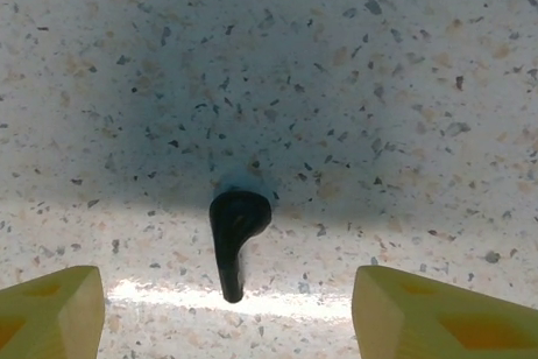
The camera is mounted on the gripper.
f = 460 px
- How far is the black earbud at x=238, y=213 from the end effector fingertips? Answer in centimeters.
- The black earbud at x=238, y=213 lies roughly 2.7cm from the fingertips.
